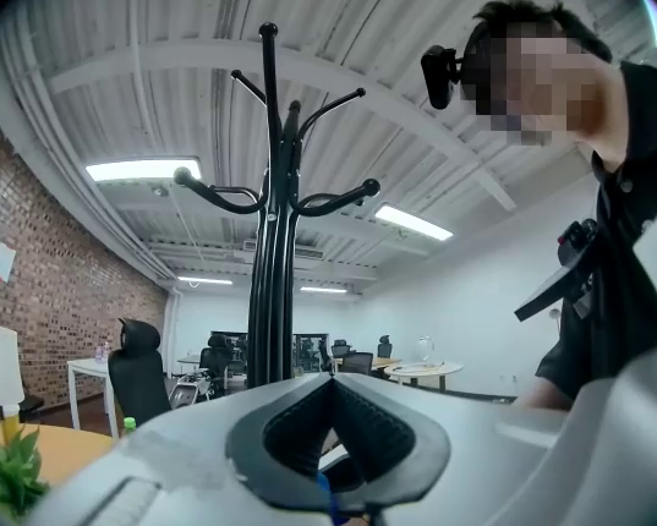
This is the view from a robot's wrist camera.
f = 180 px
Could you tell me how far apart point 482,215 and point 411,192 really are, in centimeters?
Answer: My estimate is 134.6 centimeters.
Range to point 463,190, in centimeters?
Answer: Looks like 218.2 centimeters.
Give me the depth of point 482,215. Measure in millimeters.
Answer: Roughly 2433 millimeters.
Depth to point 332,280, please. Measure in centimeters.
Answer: I'd estimate 472.1 centimeters.
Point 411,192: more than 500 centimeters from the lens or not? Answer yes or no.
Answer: No.
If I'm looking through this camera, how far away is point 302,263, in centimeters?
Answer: Approximately 364.8 centimeters.
